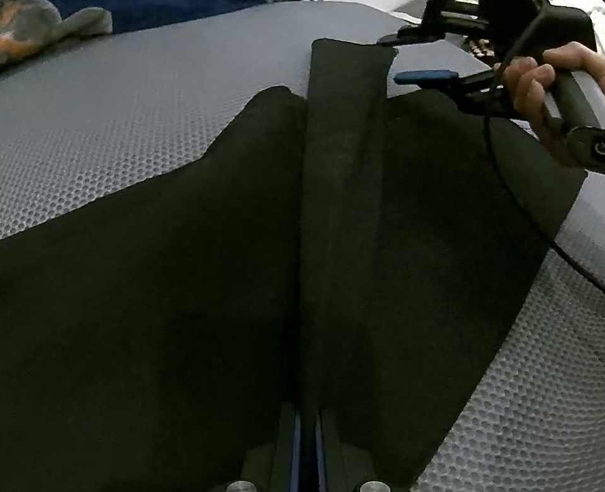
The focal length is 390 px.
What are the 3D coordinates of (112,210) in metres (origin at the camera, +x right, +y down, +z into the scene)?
(-0.100, -0.022, 0.189)

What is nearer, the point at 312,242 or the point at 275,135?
the point at 312,242

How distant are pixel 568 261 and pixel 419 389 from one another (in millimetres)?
170

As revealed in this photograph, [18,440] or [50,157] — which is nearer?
[18,440]

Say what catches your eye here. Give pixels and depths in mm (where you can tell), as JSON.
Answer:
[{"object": "cable", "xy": [571, 261]}, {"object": "raised black strip", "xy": [341, 159], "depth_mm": 206}, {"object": "grey honeycomb mattress", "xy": [52, 140], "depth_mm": 236}]

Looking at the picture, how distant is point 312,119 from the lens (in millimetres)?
225

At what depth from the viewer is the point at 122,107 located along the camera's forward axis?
0.889 ft

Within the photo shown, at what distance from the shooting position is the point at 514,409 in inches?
6.16

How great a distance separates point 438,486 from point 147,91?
0.337 m

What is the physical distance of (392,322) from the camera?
0.175m

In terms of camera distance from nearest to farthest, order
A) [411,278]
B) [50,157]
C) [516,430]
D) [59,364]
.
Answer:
[59,364]
[516,430]
[411,278]
[50,157]

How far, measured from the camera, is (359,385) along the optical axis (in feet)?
0.494

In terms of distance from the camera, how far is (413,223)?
223mm

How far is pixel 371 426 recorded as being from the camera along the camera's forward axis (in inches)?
5.49

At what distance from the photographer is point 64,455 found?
0.100m

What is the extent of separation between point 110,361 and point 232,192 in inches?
3.53

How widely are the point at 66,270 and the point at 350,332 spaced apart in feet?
0.434

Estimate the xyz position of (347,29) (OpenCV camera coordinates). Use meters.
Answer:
(0.061, -0.308, 0.483)
